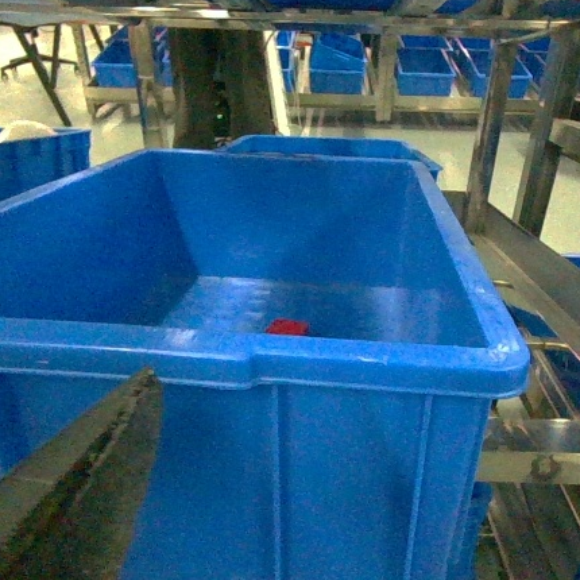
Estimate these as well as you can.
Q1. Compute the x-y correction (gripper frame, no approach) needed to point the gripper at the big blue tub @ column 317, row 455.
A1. It's 1.9 centimetres left and 13.3 centimetres down.

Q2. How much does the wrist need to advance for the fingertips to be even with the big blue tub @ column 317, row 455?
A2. Around 10.0 centimetres to go.

